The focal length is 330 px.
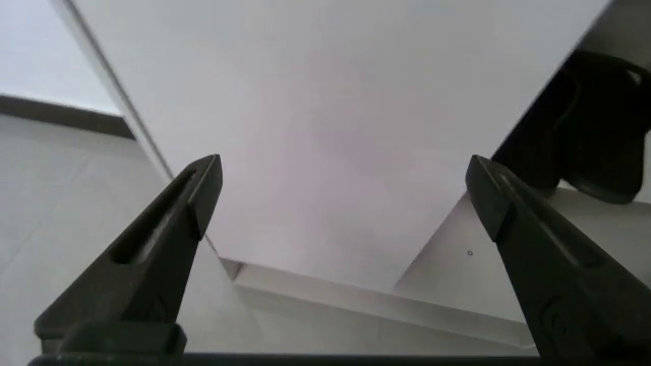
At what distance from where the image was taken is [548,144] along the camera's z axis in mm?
300

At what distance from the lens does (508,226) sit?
0.327 ft

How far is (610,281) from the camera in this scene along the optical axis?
70 mm

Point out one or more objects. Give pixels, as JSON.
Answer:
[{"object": "black slippers", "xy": [600, 132]}]
